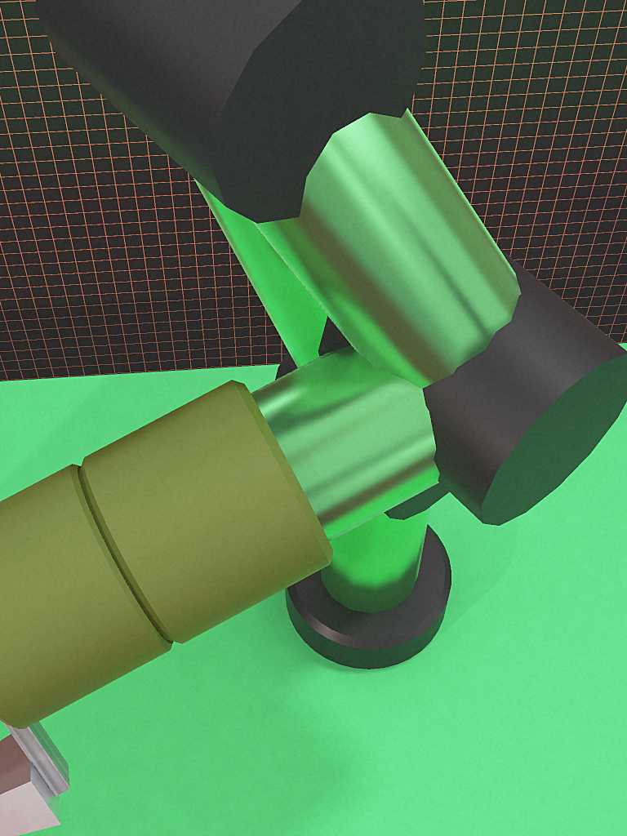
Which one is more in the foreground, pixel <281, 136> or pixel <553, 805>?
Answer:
pixel <281, 136>
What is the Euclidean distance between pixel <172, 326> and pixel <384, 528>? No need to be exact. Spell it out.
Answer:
forty-six centimetres
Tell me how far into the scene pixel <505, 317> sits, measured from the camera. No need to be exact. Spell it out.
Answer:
thirty-seven centimetres
